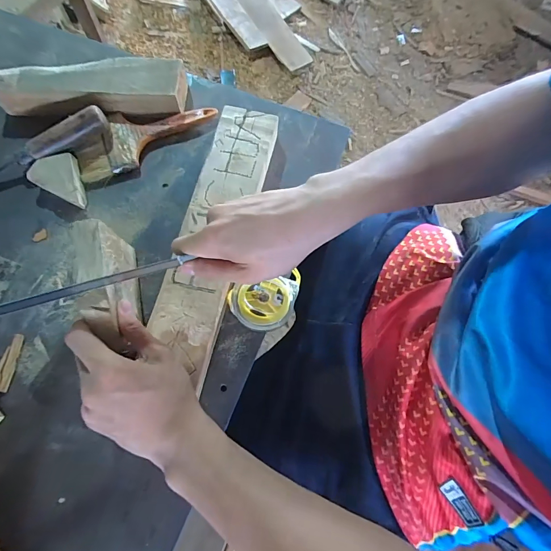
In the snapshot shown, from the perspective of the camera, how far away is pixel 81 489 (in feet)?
1.126

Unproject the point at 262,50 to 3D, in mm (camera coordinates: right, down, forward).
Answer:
(-55, -975, 1540)

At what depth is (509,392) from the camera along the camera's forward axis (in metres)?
0.280

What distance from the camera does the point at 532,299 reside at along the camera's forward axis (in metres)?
0.286

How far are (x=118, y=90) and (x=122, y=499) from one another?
471 millimetres

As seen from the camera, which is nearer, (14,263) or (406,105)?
(14,263)

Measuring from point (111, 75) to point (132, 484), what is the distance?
48.6 cm

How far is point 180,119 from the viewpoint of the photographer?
473 mm

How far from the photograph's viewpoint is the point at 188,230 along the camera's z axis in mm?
397

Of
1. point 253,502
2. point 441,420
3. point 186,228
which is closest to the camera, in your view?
point 253,502

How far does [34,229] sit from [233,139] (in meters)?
0.266

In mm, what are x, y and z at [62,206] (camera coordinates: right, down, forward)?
(-265, -86, 442)

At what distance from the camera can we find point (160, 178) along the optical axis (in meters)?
0.461

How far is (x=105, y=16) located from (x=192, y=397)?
1.835m

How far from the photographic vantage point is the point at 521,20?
1.576 m

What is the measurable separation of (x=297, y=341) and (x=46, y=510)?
0.304 metres

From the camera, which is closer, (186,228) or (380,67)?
(186,228)

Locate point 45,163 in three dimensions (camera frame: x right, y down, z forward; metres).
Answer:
(-0.282, -0.137, 0.437)

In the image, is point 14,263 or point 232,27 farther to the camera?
point 232,27

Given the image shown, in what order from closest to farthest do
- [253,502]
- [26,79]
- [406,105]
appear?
1. [253,502]
2. [26,79]
3. [406,105]

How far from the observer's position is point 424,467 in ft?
1.122

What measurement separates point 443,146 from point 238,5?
5.747ft

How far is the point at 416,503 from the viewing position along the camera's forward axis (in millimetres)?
344
